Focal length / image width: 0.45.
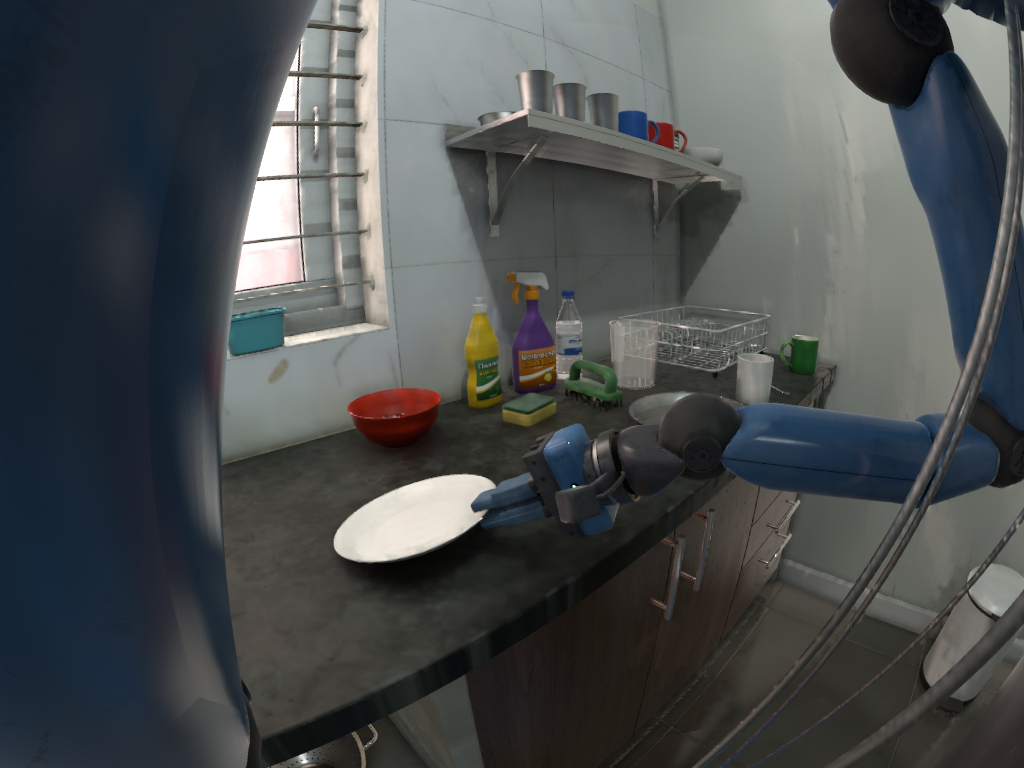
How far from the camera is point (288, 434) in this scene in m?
0.782

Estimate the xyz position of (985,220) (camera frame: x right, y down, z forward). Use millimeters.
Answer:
(354, -122, 200)

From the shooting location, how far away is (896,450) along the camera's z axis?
0.283 m

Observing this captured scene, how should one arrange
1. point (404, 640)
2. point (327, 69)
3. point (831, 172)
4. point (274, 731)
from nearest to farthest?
point (274, 731) < point (404, 640) < point (327, 69) < point (831, 172)

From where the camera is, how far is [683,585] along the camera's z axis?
0.767 meters

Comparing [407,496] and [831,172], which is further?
[831,172]

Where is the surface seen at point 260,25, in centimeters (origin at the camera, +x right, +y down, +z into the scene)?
(-2.0, -2.9, 2.5)

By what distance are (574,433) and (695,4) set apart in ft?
5.447

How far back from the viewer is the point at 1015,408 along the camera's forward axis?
0.714 ft

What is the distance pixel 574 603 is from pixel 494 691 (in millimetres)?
169

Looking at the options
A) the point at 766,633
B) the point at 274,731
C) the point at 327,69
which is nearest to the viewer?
the point at 274,731

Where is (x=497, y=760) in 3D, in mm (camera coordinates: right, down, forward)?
(-21, 546, 516)

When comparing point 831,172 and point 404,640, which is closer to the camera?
point 404,640

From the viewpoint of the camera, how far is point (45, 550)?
22 millimetres

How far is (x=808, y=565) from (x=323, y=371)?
162.4cm

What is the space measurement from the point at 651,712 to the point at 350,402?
0.992m

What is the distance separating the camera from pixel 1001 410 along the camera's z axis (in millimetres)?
232

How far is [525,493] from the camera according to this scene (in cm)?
42.9

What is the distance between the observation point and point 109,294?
0.023 m

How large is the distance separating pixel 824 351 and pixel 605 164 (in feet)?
2.797

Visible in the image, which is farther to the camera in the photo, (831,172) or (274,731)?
(831,172)

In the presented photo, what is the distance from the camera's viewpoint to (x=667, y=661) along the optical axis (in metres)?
0.835

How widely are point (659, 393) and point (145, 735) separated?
1.027m
